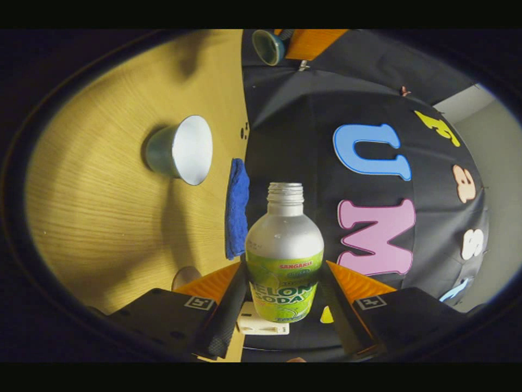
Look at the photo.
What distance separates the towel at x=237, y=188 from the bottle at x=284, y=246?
37.6 cm
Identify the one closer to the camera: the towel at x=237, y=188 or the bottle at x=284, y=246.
the bottle
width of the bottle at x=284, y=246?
5.9 cm
